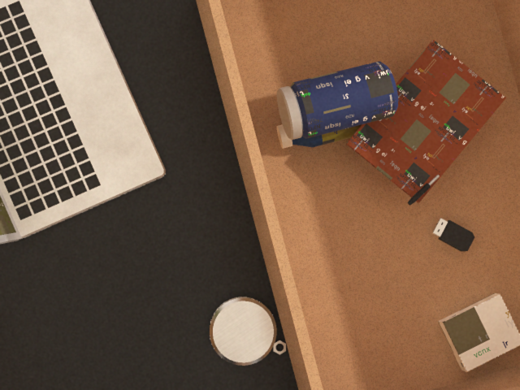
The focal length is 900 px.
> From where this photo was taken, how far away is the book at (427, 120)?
approx. 1139 mm
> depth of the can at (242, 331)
approx. 1139 mm
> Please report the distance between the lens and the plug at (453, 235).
approx. 1186 mm
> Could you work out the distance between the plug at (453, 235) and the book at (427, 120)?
approx. 159 mm
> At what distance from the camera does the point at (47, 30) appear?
approx. 1175 mm
